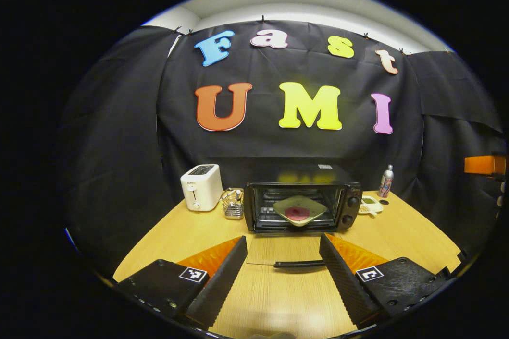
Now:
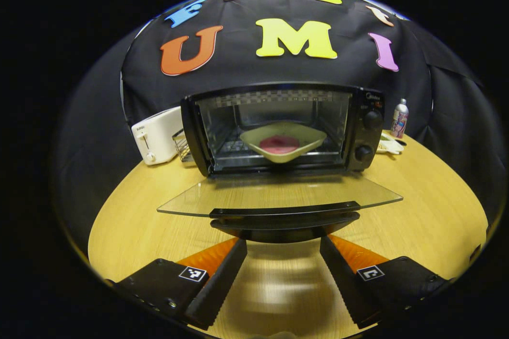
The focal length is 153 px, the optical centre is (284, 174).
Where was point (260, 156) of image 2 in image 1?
[286, 221]
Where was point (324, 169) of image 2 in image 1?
[323, 229]
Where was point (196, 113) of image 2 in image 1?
[253, 194]
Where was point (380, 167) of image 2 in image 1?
[361, 225]
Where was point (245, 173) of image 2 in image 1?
[276, 229]
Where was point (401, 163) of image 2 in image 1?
[379, 220]
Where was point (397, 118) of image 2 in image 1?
[383, 183]
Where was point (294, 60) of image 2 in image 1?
[308, 132]
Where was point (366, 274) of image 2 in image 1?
on the gripper
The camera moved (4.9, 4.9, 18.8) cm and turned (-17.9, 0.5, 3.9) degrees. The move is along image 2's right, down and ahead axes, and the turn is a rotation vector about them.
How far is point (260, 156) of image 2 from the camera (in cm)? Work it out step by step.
Same point in image 1: (286, 221)
Lens distortion: too large to triangulate
Depth ≈ 25.8 cm
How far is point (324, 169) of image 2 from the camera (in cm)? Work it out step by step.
Same point in image 1: (323, 229)
Lens distortion: too large to triangulate
Depth ≈ 26.0 cm
